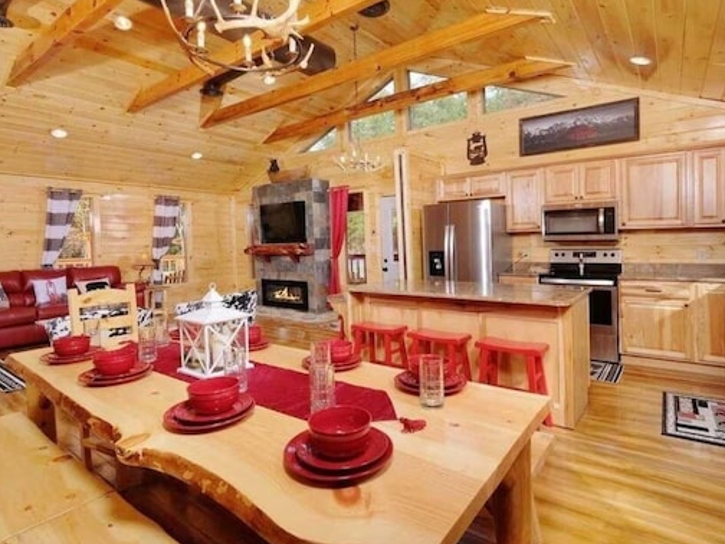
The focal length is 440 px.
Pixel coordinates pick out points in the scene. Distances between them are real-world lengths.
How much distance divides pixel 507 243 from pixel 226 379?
4.70 metres

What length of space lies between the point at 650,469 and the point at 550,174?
3.49 meters

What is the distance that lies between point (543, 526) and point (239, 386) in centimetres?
155

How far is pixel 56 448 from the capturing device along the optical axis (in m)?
1.83

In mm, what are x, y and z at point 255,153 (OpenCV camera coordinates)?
(-1935, -2140, 7992)

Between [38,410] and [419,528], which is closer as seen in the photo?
[419,528]

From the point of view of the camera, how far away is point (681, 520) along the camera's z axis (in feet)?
6.66

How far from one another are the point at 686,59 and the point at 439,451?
402 cm

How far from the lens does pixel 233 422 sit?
53.4 inches

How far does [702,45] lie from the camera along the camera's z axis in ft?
10.6

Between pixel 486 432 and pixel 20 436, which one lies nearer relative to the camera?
pixel 486 432

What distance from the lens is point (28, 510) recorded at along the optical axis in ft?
4.53

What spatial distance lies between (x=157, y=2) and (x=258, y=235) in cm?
510

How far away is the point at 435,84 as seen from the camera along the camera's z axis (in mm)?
5944

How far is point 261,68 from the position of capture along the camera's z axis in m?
2.35

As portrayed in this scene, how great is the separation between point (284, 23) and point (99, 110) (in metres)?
4.73

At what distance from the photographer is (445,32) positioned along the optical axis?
413 cm

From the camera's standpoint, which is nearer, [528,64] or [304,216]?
[528,64]

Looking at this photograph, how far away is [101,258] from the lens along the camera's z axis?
738 centimetres

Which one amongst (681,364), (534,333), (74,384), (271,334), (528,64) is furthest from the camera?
(271,334)

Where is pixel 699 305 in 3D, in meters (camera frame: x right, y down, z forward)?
(3.09, 0.31, 4.04)

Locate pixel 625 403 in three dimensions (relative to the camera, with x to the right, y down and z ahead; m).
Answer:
(2.05, 1.03, 3.43)

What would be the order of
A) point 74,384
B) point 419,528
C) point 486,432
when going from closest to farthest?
point 419,528, point 486,432, point 74,384
